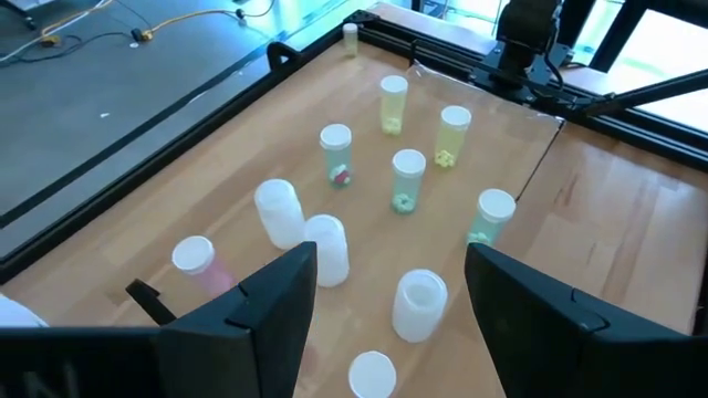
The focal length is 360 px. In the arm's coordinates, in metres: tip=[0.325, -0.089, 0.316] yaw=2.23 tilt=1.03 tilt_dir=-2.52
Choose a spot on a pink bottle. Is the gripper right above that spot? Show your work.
Pink bottle: pixel (195, 260)
Going straight down, the gripper lands at: (365, 367)
Error right in the picture ≈ -0.114 m
Error up in the picture ≈ 0.068 m
Picture right, in the arm's axes = (cos(yaw), sin(yaw)) = (cos(2.23), sin(2.23)) = (-0.612, 0.790)
Picture up, in the arm's axes = (-sin(yaw), cos(yaw)) = (-0.790, -0.612)
Move = error right × picture right + error up × picture up = -0.114 × (-0.612, 0.790) + 0.068 × (-0.790, -0.612) = (0.016, -0.132) m
Target = tip + move = (0.325, -0.089) + (0.016, -0.132) = (0.341, -0.221) m
Distance to move = √(0.016² + (-0.132)²) = 0.133 m
Lined up (within 0.02 m)? 0.133 ≥ 0.02, so no
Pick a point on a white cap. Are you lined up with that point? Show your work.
White cap: pixel (372, 370)
Going straight down, the gripper lands at: (365, 367)
Error right in the picture ≈ 0.004 m
Error up in the picture ≈ -0.002 m
Picture right, in the arm's axes = (cos(yaw), sin(yaw)) = (cos(2.23), sin(2.23)) = (-0.612, 0.790)
Picture up, in the arm's axes = (-sin(yaw), cos(yaw)) = (-0.790, -0.612)
Move = error right × picture right + error up × picture up = 0.004 × (-0.612, 0.790) + (-0.002) × (-0.790, -0.612) = (-0.001, 0.004) m
Target = tip + move = (0.325, -0.089) + (-0.001, 0.004) = (0.324, -0.085) m
Distance to move = √((-0.001)² + 0.004²) = 0.004 m
Lined up (within 0.02 m)? 0.004 < 0.02, so yes
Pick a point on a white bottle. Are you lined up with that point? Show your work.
White bottle: pixel (279, 206)
Going straight down, the gripper lands at: (365, 367)
Error right in the picture ≈ -0.063 m
Error up in the picture ≈ 0.113 m
Picture right, in the arm's axes = (cos(yaw), sin(yaw)) = (cos(2.23), sin(2.23)) = (-0.612, 0.790)
Picture up, in the arm's axes = (-sin(yaw), cos(yaw)) = (-0.790, -0.612)
Move = error right × picture right + error up × picture up = -0.063 × (-0.612, 0.790) + 0.113 × (-0.790, -0.612) = (-0.051, -0.119) m
Target = tip + move = (0.325, -0.089) + (-0.051, -0.119) = (0.274, -0.208) m
Distance to move = √((-0.051)² + (-0.119)²) = 0.129 m
Lined up (within 0.02 m)? 0.129 ≥ 0.02, so no
